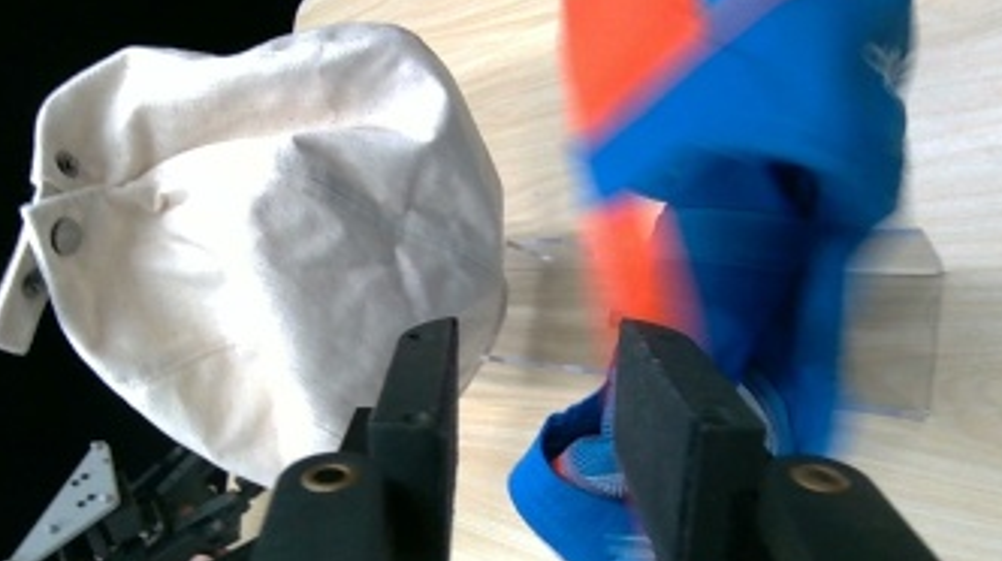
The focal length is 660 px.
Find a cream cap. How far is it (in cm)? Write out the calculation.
Position in the image: (282, 242)
Edges: (218, 60), (268, 485)
Span in pixels = sqrt((268 - 218)**2 + (485 - 60)**2) = 428 px
Real span ~ 16.3 cm
Distance = focal length * real span / span in pixels = 660 * 16.3 / 428 = 25.1 cm
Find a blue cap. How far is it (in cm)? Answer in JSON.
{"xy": [731, 197], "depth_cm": 12.0}
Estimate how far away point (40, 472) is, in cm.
94.7
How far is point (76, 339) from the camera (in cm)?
22.4
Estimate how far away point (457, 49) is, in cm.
49.7
